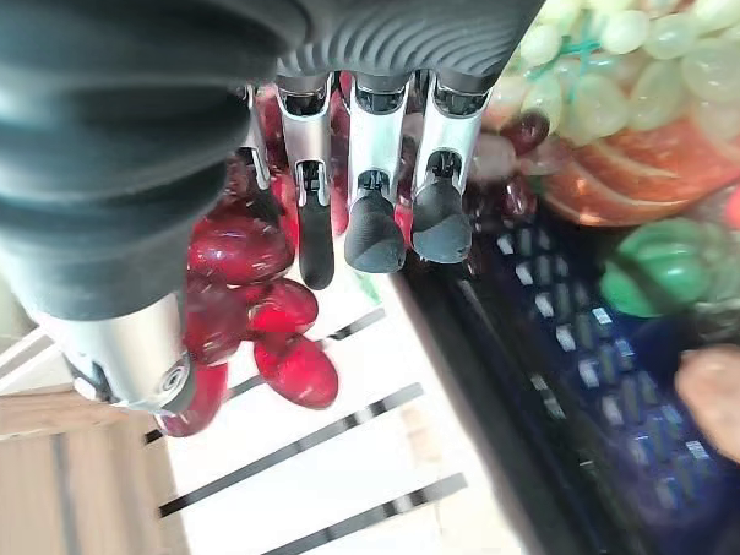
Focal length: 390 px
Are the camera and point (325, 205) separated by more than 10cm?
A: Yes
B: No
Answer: A
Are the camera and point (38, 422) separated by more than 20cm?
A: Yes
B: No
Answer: A
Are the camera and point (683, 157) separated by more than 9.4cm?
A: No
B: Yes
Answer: B
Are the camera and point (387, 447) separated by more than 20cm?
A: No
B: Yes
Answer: B
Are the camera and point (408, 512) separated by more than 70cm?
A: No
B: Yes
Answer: A
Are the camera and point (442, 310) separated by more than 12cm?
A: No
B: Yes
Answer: B
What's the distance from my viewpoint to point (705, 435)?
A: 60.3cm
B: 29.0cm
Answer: B
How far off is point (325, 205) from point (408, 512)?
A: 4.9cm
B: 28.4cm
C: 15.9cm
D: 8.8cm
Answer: B
